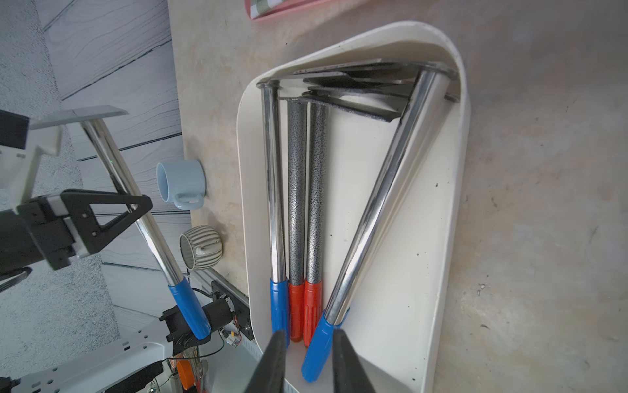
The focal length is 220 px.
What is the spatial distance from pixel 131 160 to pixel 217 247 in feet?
1.15

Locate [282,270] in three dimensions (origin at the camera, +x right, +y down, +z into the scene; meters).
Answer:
(-0.039, 0.083, 0.310)

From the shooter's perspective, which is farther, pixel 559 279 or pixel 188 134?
pixel 188 134

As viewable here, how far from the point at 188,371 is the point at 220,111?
2.889 feet

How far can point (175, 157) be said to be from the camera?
2.203 feet

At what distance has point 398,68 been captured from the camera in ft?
0.52

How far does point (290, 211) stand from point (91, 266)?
0.63 meters

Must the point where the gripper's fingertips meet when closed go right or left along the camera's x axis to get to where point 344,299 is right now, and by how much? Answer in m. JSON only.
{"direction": "right", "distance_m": 0.035}

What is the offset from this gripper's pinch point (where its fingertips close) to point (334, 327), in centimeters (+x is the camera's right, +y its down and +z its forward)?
(2.6, 7.7, 15.6)

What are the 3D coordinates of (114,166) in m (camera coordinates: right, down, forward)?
(-0.231, -0.045, 0.259)

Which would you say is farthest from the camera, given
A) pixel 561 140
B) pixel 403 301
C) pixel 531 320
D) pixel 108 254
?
pixel 108 254

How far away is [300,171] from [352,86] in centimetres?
9.9

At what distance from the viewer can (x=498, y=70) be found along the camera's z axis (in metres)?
0.17

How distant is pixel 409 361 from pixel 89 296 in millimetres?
767

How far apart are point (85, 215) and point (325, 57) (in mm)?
286

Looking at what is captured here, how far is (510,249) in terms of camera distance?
0.18 m

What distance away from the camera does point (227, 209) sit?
0.51m

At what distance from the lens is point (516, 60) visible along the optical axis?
16.3 centimetres

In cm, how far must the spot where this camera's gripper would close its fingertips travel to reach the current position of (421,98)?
15.3

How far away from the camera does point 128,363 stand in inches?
14.99

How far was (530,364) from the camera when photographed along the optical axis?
0.19 metres

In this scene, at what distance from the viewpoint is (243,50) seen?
386 mm

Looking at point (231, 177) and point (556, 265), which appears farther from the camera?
point (231, 177)

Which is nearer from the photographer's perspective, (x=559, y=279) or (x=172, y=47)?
(x=559, y=279)

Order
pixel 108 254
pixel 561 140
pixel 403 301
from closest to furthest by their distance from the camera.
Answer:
pixel 561 140 < pixel 403 301 < pixel 108 254

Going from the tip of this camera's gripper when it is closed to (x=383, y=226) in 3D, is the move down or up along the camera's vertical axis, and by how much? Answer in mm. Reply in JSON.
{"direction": "up", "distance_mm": 35}

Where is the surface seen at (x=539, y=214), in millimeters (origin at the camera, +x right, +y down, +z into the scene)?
(175, 5, 168)
